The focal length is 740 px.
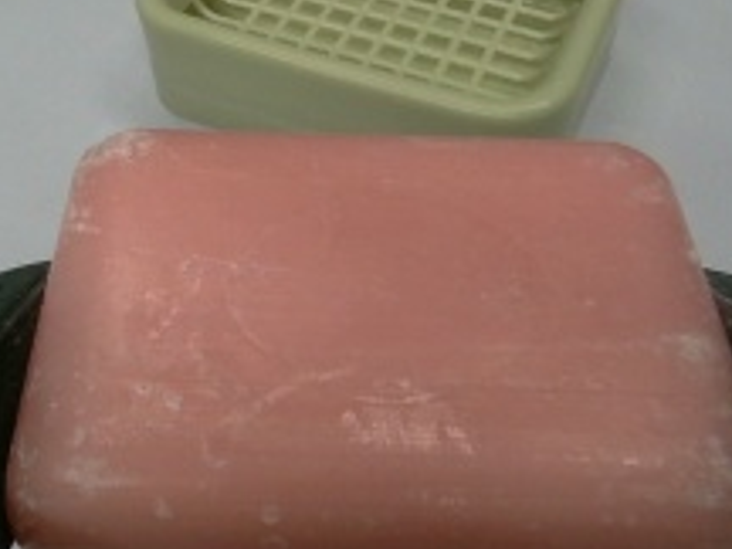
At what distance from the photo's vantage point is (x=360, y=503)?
68 mm

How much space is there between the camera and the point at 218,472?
0.067 metres

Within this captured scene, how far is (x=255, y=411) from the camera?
0.232 ft

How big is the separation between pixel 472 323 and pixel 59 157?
0.554 ft

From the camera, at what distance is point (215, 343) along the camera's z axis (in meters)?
0.074

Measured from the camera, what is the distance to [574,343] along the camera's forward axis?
78mm

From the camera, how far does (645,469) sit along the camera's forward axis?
0.071 m

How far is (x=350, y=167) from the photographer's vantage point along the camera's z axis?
88 mm

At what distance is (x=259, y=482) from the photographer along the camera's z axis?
67mm

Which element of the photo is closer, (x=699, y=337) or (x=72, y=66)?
(x=699, y=337)

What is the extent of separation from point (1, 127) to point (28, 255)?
52 mm

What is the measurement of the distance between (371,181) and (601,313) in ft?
0.097

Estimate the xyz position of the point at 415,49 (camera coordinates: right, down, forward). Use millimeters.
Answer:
(13, -62, 205)

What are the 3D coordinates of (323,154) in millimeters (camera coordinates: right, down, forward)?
(-5, -15, 89)

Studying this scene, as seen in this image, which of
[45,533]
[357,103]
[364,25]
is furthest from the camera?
[364,25]

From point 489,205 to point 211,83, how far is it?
13.1cm

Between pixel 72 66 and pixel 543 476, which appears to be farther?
pixel 72 66
